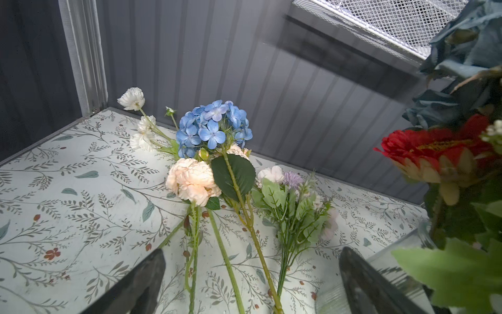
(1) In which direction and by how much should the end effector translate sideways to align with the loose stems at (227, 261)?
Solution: left by 38 millimetres
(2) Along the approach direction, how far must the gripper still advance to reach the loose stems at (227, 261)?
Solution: 119 millimetres
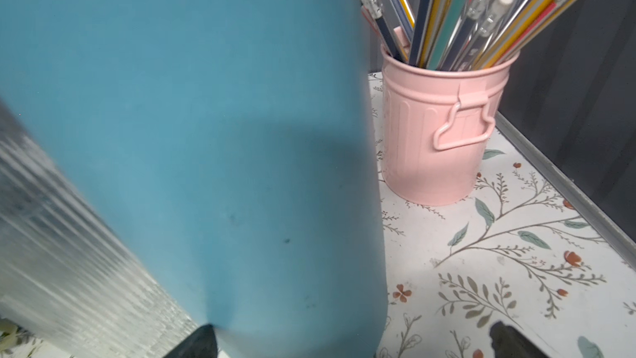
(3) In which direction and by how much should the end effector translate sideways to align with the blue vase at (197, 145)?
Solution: left by 30 millimetres
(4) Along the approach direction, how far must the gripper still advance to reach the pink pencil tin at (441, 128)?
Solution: 122 millimetres
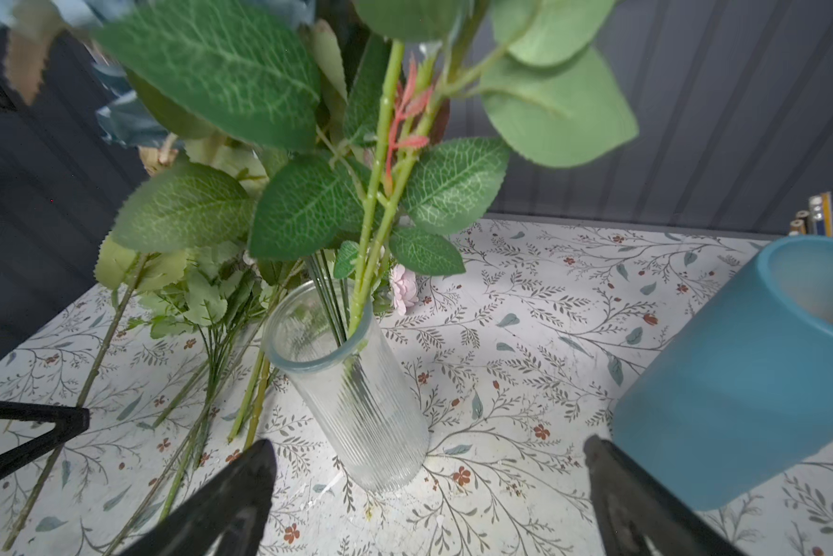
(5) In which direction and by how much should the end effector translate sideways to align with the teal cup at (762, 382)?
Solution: right by 170 millimetres
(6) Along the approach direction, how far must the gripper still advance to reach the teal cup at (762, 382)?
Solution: 64 millimetres
